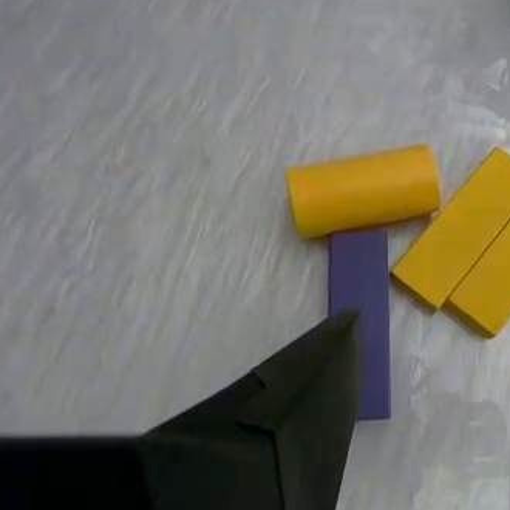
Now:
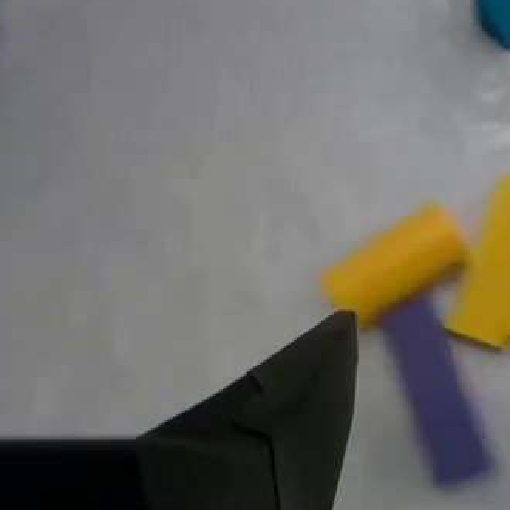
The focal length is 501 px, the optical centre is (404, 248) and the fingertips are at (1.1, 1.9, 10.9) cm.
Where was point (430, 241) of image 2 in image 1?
[410, 182]
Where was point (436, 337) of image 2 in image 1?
[379, 276]
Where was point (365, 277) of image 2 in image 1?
[333, 191]
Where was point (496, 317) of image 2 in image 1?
[444, 279]
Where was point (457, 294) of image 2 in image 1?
[413, 242]
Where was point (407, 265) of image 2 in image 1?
[379, 195]
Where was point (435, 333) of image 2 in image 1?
[380, 273]
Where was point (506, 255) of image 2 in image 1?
[475, 224]
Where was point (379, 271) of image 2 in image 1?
[349, 191]
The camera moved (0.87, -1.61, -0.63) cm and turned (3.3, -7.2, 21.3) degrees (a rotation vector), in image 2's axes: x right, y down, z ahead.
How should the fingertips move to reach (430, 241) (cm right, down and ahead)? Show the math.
Same point in image 1: (410, 182)
Lens distortion: small
With the camera's turn undone = (410, 182) rotated by (-3.3, 7.2, -21.3) degrees = (453, 201)
Parallax in y = 201 − 241 = -40 px
Pixels from centre = 201 − 248 = -47 px
Depth = (focal length × move down − pixels from centre × move ahead) ÷ parallax = (501 × (-1.61) − (-47) × (-0.63)) ÷ (-40) = (-806.61 − 29.61) ÷ (-40) = -836.22 ÷ (-40) = 20.9 cm
Right of the camera = (x − centre x) × depth ÷ focal length = (430 − 404) × 20.9 ÷ 501 = 1.1 cm
Down from the camera = (y − centre y) × depth ÷ focal length = (241 − 248) × 20.9 ÷ 501 = -0.3 cm
Offset = (right, down, depth) − fingertips = (1.1, -0.3, 20.9) − (1.1, 1.9, 10.9) = (0.0, -2.2, 10.0) cm
Would the fingertips close on that exact spot? no
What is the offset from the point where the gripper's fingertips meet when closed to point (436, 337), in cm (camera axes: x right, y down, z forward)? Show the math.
Same point in image 1: (379, 276)
Lens distortion: small
With the camera's turn undone = (379, 276) rotated by (-3.3, 7.2, -21.3) degrees = (458, 300)
Parallax in y = 300 − 337 = -37 px
Pixels from centre = 300 − 248 = 52 px
Depth = (focal length × move down − pixels from centre × move ahead) ÷ parallax = (501 × (-1.61) − 52 × (-0.63)) ÷ (-37) = (-806.61 − (-32.76)) ÷ (-37) = -773.85 ÷ (-37) = 20.9 cm
Right of the camera = (x − centre x) × depth ÷ focal length = (436 − 404) × 20.9 ÷ 501 = 1.3 cm
Down from the camera = (y − centre y) × depth ÷ focal length = (337 − 248) × 20.9 ÷ 501 = 3.7 cm
Offset = (right, down, depth) − fingertips = (1.3, 3.7, 20.9) − (1.1, 1.9, 10.9) = (0.2, 1.8, 10.0) cm
Would the fingertips close on that exact spot? no
